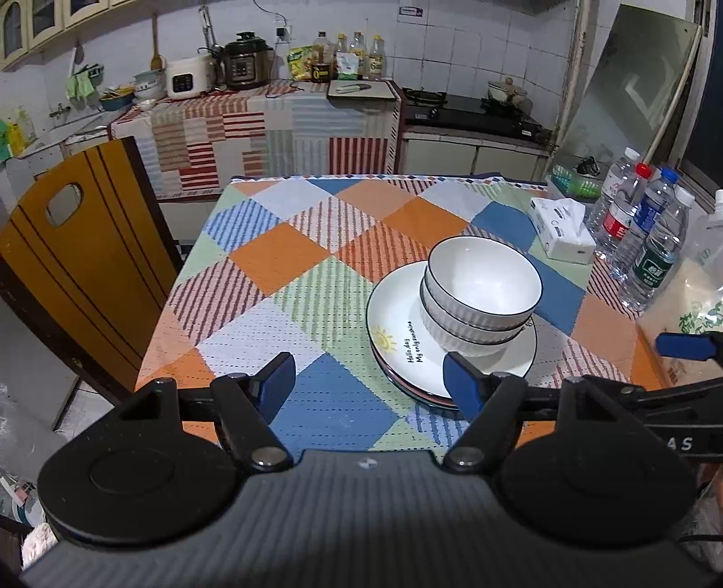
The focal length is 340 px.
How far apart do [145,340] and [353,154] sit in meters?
1.109

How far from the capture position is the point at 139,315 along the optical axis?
0.574 m

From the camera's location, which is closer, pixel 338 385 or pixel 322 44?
pixel 338 385

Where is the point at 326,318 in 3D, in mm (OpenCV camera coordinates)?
(-50, 50, 427)

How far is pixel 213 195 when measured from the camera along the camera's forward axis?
1444 mm

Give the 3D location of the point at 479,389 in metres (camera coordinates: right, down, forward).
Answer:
(0.038, 0.037, 0.104)

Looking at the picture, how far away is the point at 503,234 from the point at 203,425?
0.557m

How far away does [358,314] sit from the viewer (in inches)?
17.09

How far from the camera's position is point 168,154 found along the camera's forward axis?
1265mm

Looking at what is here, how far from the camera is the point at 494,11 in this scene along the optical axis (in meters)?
1.241

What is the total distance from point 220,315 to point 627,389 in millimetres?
439

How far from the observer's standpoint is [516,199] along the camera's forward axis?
0.668 meters

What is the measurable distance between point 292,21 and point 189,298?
1.538 m

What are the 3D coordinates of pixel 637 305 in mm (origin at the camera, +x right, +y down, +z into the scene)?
(460, 44, 432)

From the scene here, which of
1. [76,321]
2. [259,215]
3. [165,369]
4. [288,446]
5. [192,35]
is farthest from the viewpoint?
[192,35]

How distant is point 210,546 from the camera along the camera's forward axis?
0.034 metres

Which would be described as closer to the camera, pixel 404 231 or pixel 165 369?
pixel 165 369

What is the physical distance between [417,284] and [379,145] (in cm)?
109.6

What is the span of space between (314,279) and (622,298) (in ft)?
1.698

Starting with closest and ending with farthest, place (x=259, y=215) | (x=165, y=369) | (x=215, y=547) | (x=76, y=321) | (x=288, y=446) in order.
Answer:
(x=215, y=547) < (x=288, y=446) < (x=165, y=369) < (x=76, y=321) < (x=259, y=215)

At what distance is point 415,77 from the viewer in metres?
1.527

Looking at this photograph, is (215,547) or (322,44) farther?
(322,44)

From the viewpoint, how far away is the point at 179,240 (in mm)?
1603
